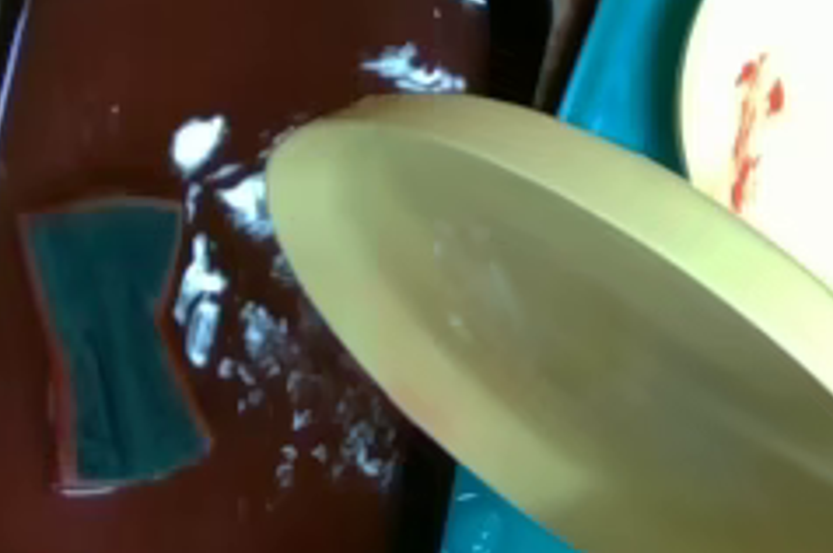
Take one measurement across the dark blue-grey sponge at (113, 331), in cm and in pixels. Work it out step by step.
Physical size ≈ 9.7 cm
Edges: (102, 202), (128, 484)
Size in the image = √((128 - 102)² + (484 - 202)²) = 283 px
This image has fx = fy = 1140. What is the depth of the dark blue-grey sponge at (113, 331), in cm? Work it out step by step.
Distance = focal length × physical size / size in the image = 1140 × 9.7 / 283 = 39.1 cm
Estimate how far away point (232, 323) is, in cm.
40.5
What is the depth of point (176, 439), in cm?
39.5
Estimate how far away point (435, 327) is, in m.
0.294
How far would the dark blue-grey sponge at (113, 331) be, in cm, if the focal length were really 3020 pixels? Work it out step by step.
Distance = focal length × physical size / size in the image = 3020 × 9.7 / 283 = 103.5 cm
